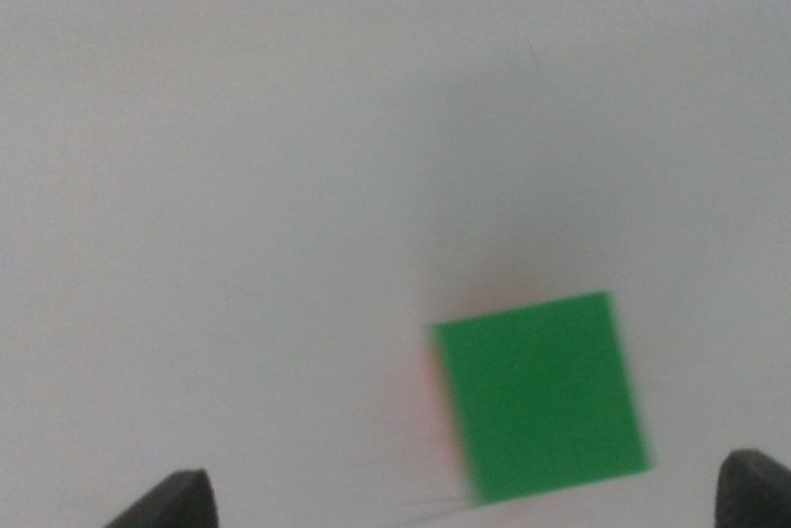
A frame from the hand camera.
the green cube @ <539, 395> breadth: 5cm
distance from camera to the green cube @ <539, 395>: 20cm
